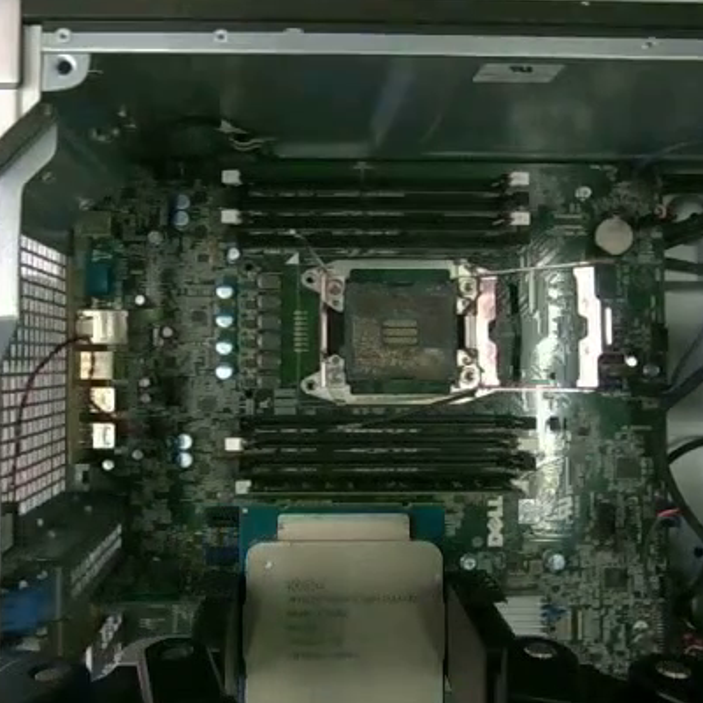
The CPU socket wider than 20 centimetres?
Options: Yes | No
No
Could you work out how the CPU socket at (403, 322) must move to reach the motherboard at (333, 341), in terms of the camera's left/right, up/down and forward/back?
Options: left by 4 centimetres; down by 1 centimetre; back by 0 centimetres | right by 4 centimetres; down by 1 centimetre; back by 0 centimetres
left by 4 centimetres; down by 1 centimetre; back by 0 centimetres
